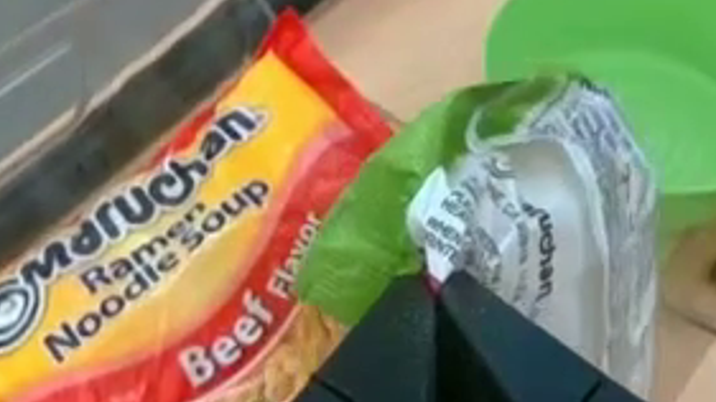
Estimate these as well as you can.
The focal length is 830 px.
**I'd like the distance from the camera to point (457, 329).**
8.8 cm

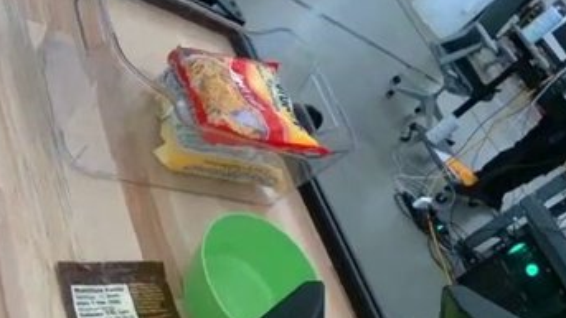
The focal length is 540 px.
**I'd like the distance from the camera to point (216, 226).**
41.1 cm

